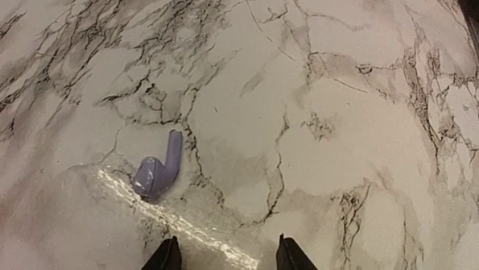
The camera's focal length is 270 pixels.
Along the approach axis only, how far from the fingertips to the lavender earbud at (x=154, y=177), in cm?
Roughly 1.9 centimeters.
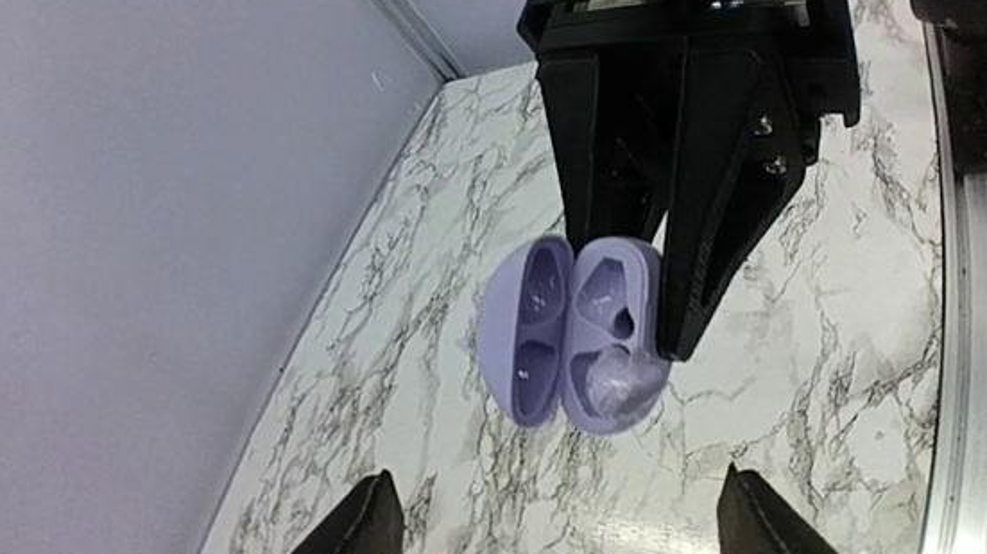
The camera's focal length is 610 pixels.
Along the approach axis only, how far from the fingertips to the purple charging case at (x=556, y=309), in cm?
Roughly 5.8 centimeters.
